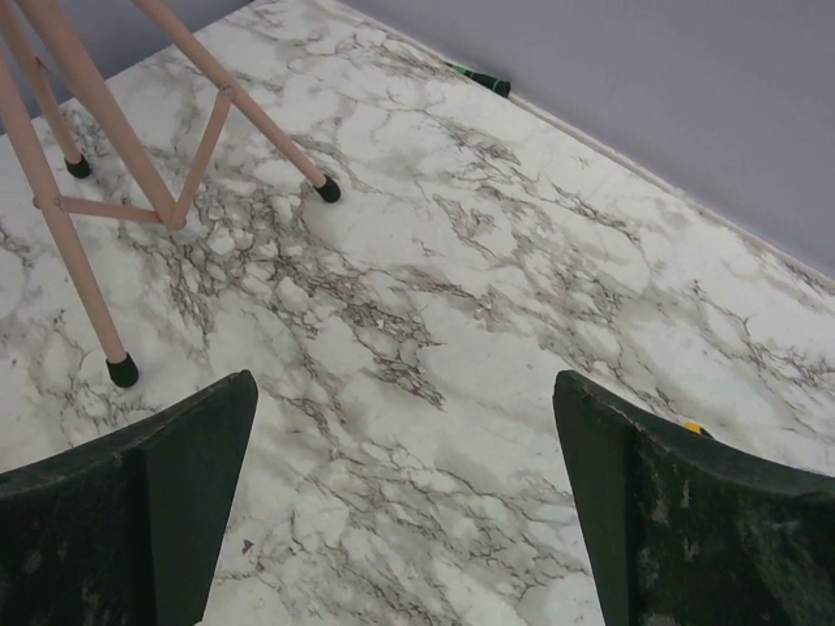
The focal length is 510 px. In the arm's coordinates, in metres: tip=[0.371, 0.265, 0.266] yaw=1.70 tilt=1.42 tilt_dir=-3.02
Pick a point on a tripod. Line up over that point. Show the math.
Tripod: at (170, 215)
Where the gripper would land: (405, 526)
Error right in the picture ≈ -0.208 m
Error up in the picture ≈ 0.247 m
Picture right, in the arm's axes = (cos(yaw), sin(yaw)) = (cos(1.70), sin(1.70)) = (-0.129, 0.992)
Picture up, in the arm's axes = (-sin(yaw), cos(yaw)) = (-0.992, -0.129)
Move = error right × picture right + error up × picture up = -0.208 × (-0.129, 0.992) + 0.247 × (-0.992, -0.129) = (-0.218, -0.238) m
Goal = tip + move = (0.371, 0.265) + (-0.218, -0.238) = (0.153, 0.027) m
Distance to move = √((-0.218)² + (-0.238)²) = 0.323 m
Lined up before the move (within 0.02 m)? 0.323 ≥ 0.02, so no
